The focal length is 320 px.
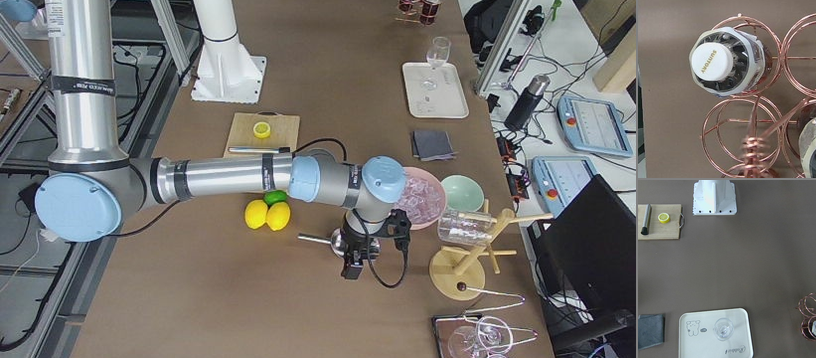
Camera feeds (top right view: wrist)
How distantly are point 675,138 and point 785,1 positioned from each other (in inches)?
10.42

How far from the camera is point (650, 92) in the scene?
1.676 feet

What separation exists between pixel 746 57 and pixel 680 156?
262 mm

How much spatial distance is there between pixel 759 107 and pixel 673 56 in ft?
0.506

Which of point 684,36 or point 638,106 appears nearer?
point 684,36

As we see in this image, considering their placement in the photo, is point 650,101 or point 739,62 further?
point 650,101

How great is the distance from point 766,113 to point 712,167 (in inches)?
4.63

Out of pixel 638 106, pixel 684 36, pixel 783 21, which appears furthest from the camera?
pixel 638 106

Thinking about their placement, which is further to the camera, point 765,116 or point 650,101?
point 650,101

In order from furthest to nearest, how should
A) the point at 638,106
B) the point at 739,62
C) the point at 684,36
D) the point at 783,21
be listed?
the point at 638,106 → the point at 684,36 → the point at 783,21 → the point at 739,62

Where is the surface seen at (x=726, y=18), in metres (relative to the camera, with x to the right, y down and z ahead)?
(-0.001, -0.106, 0.479)

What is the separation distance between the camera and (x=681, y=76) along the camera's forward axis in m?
0.499

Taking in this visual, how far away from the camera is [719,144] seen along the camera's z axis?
49.5 cm

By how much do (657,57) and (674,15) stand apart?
0.071 meters

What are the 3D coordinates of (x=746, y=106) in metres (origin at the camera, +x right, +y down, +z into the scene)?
(0.029, 0.025, 0.482)

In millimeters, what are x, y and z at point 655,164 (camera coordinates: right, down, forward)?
(-112, 118, 517)

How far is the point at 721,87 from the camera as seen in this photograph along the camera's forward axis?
30.2 centimetres

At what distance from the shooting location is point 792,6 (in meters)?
0.459

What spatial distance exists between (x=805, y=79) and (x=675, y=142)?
0.218 metres

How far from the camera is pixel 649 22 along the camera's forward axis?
503 millimetres

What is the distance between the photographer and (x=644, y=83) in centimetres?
51.2

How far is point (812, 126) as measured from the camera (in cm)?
31.6

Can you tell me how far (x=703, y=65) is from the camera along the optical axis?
0.280 metres
